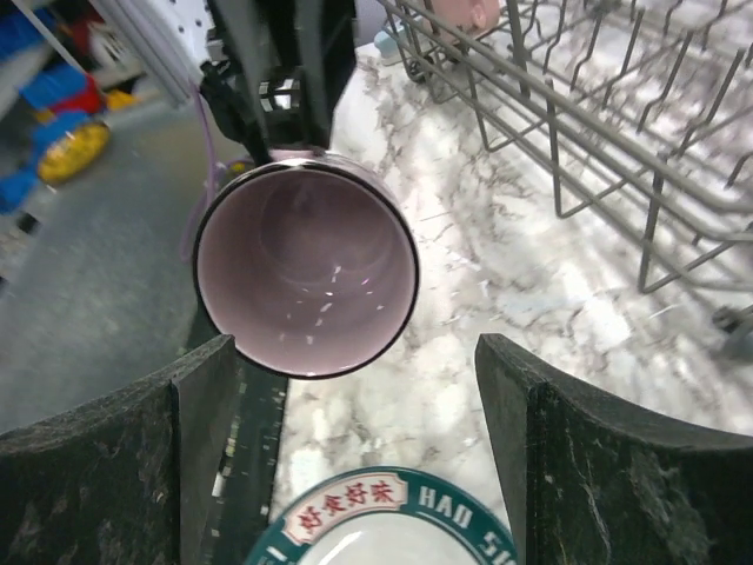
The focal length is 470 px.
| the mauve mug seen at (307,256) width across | 3.4 inches. |
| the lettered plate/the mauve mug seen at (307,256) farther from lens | The lettered plate. |
